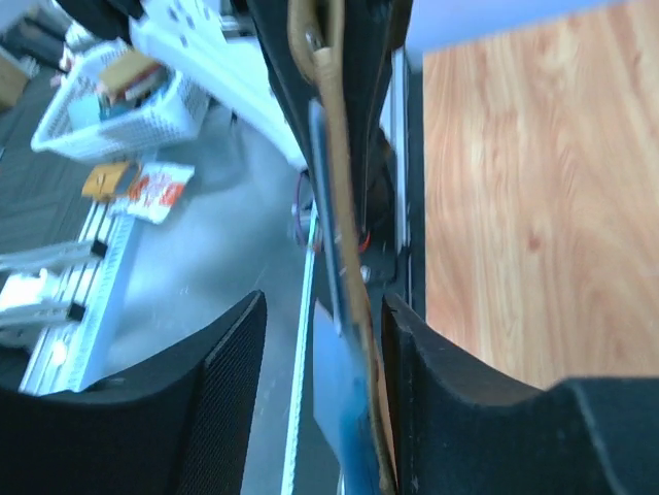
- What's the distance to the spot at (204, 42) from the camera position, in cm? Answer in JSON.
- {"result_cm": 38.6}
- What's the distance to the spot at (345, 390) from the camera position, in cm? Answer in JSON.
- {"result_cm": 10.8}
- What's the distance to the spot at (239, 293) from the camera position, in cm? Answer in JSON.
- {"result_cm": 58.1}
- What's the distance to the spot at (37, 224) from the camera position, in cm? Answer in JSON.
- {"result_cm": 251.8}
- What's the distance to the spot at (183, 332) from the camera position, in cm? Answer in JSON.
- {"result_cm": 58.7}
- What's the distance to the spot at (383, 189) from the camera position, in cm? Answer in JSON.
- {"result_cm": 52.0}
